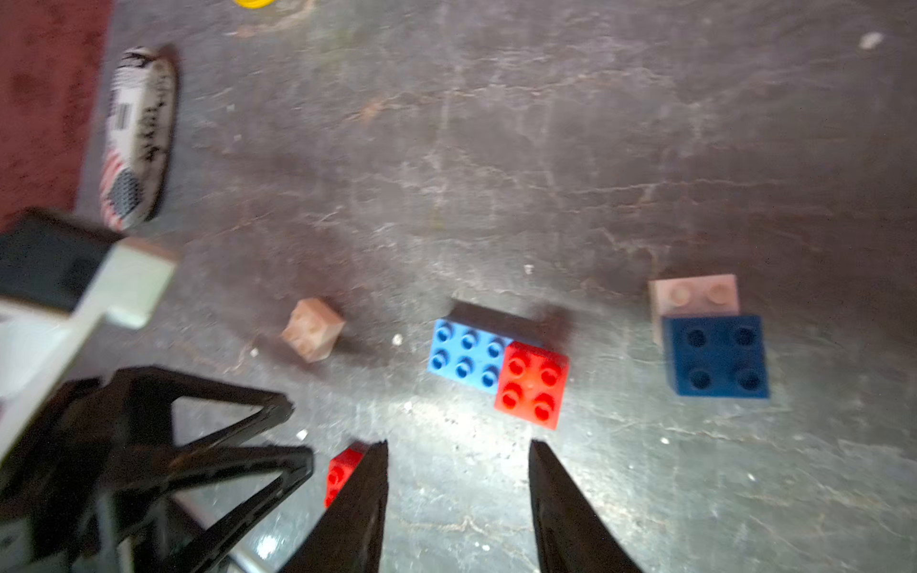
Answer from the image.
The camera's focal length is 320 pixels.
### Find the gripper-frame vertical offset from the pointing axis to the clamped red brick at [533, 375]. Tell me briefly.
You'd move 2.4cm down.

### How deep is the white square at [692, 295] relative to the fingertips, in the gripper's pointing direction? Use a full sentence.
The approach depth from the fingertips to the white square at [692, 295] is about 7.4cm.

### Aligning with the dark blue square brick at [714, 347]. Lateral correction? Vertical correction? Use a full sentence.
Centering the claw on the dark blue square brick at [714, 347] means moving it 10.9cm right and 0.4cm up.

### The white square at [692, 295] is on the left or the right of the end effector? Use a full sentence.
The lateral correction needed for the white square at [692, 295] is to the right.

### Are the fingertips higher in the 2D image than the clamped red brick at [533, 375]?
No.

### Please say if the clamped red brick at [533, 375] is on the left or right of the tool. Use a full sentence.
From the hand's current position, the clamped red brick at [533, 375] is to the right.

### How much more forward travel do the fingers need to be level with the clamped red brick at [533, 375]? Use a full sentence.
To be level with the clamped red brick at [533, 375], the gripper must still advance 6.3cm.

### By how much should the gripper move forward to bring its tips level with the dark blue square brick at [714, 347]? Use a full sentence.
Measured along the approach axis, the fingertips are short of the dark blue square brick at [714, 347] by 4.8cm.

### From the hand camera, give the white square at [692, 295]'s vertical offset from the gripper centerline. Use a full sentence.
According to the wrist camera, the white square at [692, 295] sits relative to the claw's center line at 1.3cm up.

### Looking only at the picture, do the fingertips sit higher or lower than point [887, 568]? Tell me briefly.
In the picture, the fingertips appear higher than point [887, 568].

